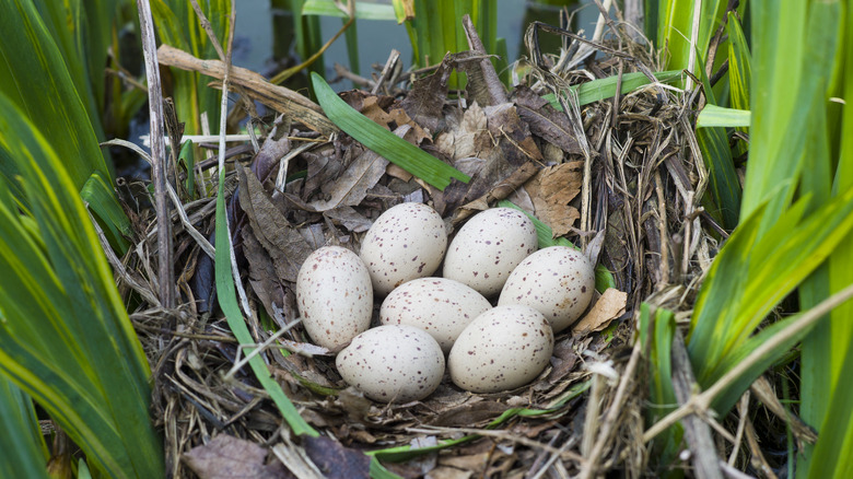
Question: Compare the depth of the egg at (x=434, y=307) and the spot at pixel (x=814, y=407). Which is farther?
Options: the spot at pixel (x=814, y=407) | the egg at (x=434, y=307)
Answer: the egg at (x=434, y=307)

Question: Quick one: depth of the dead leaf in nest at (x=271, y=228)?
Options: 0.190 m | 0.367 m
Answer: 0.367 m

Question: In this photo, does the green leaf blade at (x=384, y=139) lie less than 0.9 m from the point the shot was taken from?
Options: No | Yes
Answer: Yes

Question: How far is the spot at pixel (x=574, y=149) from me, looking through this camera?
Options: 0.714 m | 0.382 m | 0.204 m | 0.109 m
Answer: 0.382 m

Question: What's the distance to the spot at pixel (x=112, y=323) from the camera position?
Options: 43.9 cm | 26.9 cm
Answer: 26.9 cm

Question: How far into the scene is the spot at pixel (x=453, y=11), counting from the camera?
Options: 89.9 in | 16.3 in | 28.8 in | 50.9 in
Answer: 16.3 in

